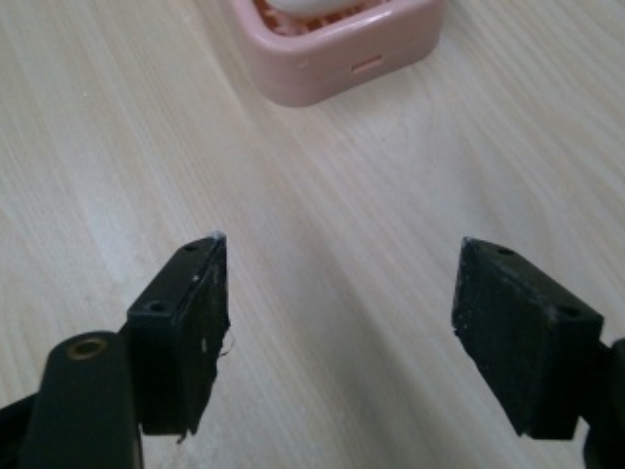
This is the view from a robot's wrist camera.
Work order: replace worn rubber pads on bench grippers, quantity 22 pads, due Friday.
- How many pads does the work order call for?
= 22 pads
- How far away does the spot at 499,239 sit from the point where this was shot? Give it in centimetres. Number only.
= 16.5
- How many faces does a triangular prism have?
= Five faces
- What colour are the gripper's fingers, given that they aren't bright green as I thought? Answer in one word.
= Black
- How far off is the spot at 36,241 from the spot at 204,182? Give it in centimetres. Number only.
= 7.5
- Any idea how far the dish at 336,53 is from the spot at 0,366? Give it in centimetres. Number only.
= 17.7
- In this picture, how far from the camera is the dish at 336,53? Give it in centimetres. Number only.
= 15.9
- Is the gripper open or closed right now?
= It is open.
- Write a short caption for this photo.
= Robot gripper above a wooden tabletop
